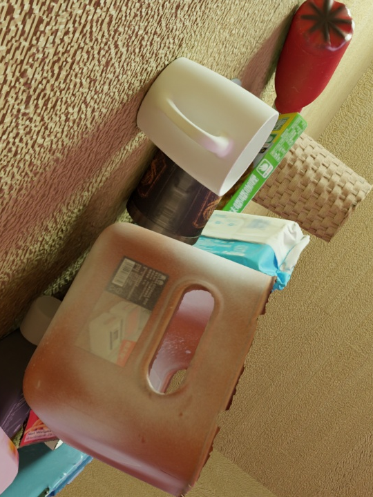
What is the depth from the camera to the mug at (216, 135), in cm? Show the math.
Edge pixels: (151, 85), (255, 158)
True size across the line of sight ≈ 9.9 cm
Size in pixels = √((255 - 151)² + (158 - 85)²) = 127 px
Focal length ≈ 630 px
Distance from the camera = focal length · true size / size in pixels = 630 · 9.9 / 127 = 49.1 cm
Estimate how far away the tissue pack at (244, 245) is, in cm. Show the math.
Edge pixels: (211, 215), (297, 263)
True size across the line of sight ≈ 10.6 cm
Size in pixels = √((297 - 211)² + (263 - 215)²) = 98 px
Distance from the camera = focal length · true size / size in pixels = 630 · 10.6 / 98 = 68.1 cm
